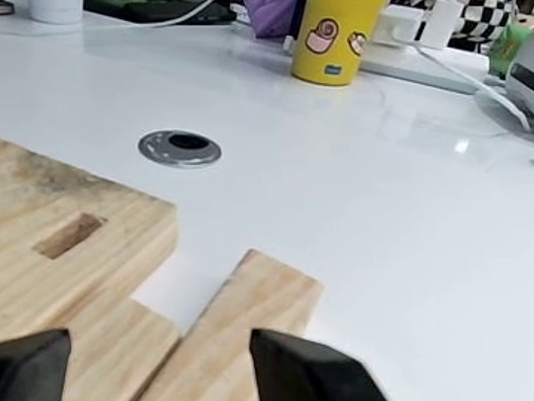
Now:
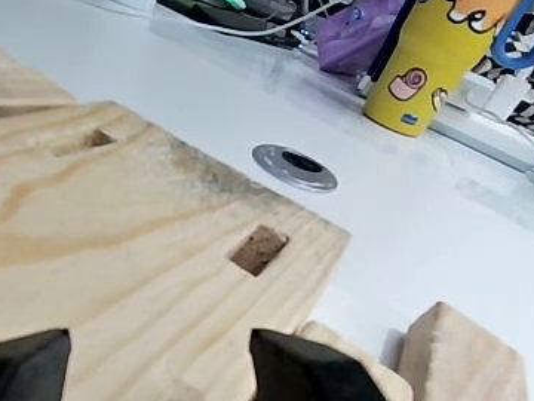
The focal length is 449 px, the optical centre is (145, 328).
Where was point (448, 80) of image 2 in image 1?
[360, 23]
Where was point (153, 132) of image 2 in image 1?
[6, 150]
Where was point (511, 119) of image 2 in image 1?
[456, 42]
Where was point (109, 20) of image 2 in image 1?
[31, 43]
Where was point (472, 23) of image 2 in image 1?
out of view
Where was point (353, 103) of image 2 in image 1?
[284, 65]
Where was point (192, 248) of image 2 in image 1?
out of view
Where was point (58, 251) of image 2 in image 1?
out of view
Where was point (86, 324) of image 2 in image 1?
out of view
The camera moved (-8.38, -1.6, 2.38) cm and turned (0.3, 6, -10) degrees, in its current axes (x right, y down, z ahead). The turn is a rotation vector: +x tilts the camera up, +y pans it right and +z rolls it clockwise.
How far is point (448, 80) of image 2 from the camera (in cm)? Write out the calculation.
Match in image 1: (360, 23)
Lens distortion: small
Corrected for the turn = (360, 23) rotated by (-0.3, -6, 10) degrees = (350, 77)
Parallax in x = 350 - 448 = -98 px
Pixels from centre = 350 - 145 = 205 px
Depth = (focal length * move right - pixels from centre * move ahead) / parallax = (449 * (-8.38) - 205 * 2.38) / (-98) = (-3762.62 - 487.9) / (-98) = -4250.52 / (-98) = 43.4 cm
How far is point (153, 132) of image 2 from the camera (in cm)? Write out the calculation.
Match in image 1: (6, 150)
Lens distortion: small
Corrected for the turn = (6, 150) rotated by (-0.3, -6, 10) degrees = (-12, 120)
Parallax in x = -12 - 153 = -165 px
Pixels from centre = -12 - 145 = -157 px
Depth = (focal length * move right - pixels from centre * move ahead) / parallax = (449 * (-8.38) - (-157) * 2.38) / (-165) = (-3762.62 - (-373.66)) / (-165) = -3388.96 / (-165) = 20.5 cm
